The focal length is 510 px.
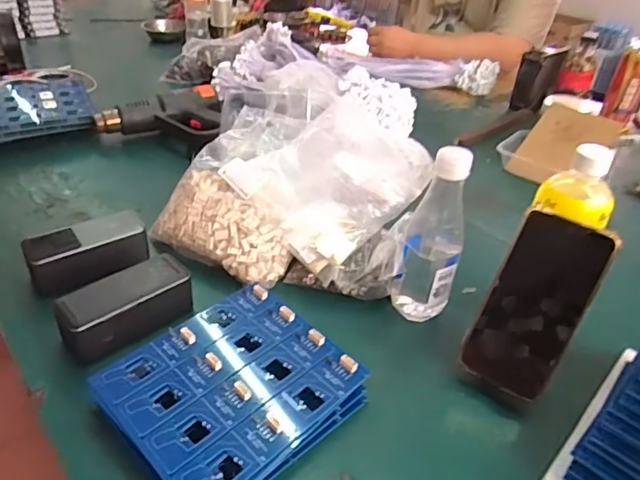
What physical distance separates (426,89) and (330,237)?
2.211 ft

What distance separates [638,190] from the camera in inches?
32.68

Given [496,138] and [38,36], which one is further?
[38,36]

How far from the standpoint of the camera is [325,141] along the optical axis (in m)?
0.681

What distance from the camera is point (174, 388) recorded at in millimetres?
437

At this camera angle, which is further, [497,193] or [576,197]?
[497,193]

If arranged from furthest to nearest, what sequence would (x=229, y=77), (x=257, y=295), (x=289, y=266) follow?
(x=229, y=77)
(x=289, y=266)
(x=257, y=295)

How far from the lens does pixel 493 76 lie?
109.3 centimetres

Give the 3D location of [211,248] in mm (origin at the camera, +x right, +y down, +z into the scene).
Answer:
(-127, 10, 590)

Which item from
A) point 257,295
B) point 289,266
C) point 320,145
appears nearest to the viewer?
point 257,295

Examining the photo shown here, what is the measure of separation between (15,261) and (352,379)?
435 millimetres

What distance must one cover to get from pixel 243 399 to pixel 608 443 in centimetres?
28.2

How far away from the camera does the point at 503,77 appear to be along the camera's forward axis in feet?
3.883

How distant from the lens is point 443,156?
0.477 m

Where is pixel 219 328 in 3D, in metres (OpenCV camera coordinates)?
(-0.099, 0.086, 0.493)

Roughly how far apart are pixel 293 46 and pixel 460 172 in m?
0.653

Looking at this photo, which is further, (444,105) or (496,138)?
(444,105)

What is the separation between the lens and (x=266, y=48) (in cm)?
105.0

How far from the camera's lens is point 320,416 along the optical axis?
43.2 cm

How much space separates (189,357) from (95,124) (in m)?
0.547

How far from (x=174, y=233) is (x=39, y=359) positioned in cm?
20.8

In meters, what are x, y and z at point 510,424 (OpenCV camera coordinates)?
(0.177, 0.173, 0.489)

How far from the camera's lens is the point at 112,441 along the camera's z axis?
1.361 feet
